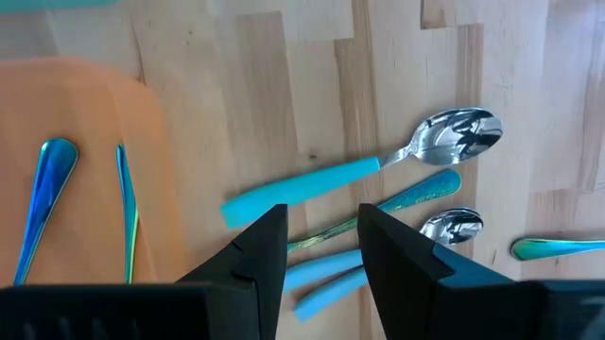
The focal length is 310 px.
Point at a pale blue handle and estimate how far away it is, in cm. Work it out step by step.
Location: (290, 192)
Edges: (224, 216), (376, 158)
Size in pixels = √((376 − 224)² + (216 − 158)²) = 163 px
Real size ≈ 10.9 cm
Depth = focal length × real size ÷ size in pixels = 310 × 10.9 ÷ 163 = 20.7 cm
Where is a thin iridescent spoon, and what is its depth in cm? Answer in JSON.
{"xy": [130, 212], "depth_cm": 20.6}
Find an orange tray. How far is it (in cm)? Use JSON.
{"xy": [68, 99], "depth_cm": 18.5}
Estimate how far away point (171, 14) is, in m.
0.179
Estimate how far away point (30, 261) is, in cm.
20.5
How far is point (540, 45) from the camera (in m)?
0.207
